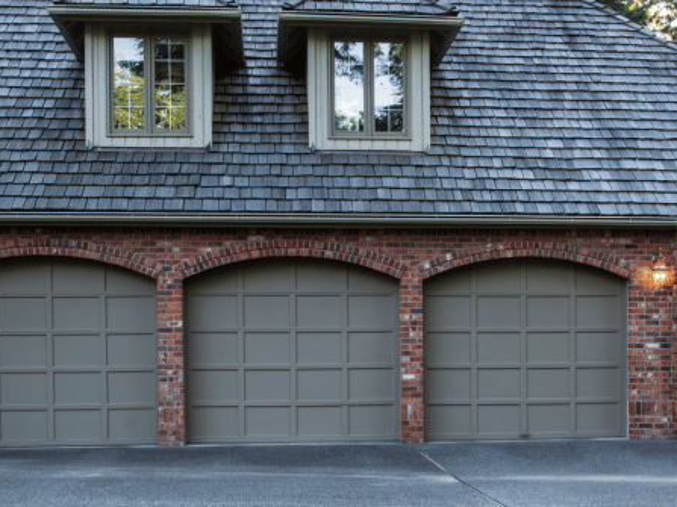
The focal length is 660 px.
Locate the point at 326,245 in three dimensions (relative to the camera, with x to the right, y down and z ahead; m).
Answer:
(-0.13, -0.09, 7.80)

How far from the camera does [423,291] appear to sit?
26.3 feet

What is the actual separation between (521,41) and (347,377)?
18.2ft

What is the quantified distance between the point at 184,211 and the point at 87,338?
2.04 metres

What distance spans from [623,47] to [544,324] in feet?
14.8

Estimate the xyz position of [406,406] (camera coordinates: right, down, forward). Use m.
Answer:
(0.81, 1.81, 7.76)

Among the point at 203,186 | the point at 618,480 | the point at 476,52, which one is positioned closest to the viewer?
the point at 618,480

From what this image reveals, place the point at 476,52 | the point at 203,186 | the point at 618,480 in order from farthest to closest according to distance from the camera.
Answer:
1. the point at 476,52
2. the point at 203,186
3. the point at 618,480

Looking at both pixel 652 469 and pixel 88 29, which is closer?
pixel 652 469

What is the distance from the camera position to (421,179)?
310 inches

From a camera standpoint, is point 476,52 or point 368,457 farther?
point 476,52

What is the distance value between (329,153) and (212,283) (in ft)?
6.96

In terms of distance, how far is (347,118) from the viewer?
328 inches

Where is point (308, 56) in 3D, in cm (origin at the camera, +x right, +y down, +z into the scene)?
(-37, -247, 834)

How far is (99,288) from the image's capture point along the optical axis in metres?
8.16

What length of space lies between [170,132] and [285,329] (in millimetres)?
2795

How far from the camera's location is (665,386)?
7.62 meters

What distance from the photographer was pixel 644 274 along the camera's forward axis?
7681mm

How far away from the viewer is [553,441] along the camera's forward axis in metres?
7.83

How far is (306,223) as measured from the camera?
7.58 meters

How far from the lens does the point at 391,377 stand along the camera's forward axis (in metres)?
8.02

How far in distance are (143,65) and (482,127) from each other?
14.1ft

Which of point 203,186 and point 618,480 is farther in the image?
point 203,186
